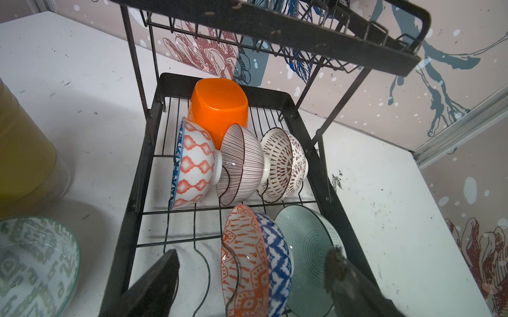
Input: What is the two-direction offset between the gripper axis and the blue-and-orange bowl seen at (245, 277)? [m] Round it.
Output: It's 0.01m left and 0.15m down.
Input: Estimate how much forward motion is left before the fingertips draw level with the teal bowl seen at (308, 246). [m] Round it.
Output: Roughly 0.09m.
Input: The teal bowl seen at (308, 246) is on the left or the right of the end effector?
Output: Right, as far as I can tell.
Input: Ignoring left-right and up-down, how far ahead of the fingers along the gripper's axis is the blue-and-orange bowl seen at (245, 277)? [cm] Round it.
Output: Looks like 8cm.
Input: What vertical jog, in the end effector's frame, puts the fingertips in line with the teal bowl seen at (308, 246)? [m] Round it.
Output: Move 0.11m down.
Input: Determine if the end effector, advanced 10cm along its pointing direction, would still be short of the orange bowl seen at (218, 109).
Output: yep
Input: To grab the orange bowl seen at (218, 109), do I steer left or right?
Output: Confirmed: left.
